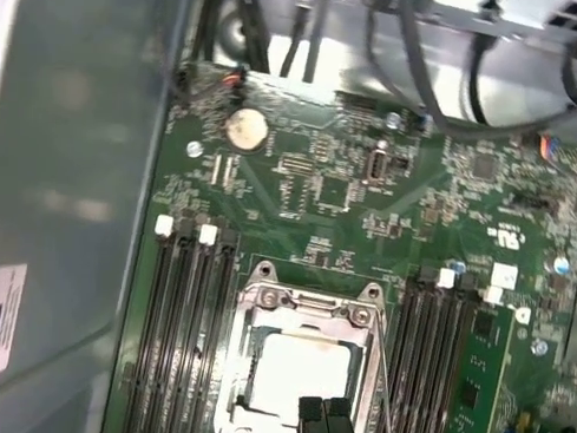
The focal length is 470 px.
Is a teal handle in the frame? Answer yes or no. No
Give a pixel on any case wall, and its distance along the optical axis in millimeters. [66, 125], 139 mm
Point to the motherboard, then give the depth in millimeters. [313, 185], 237 mm
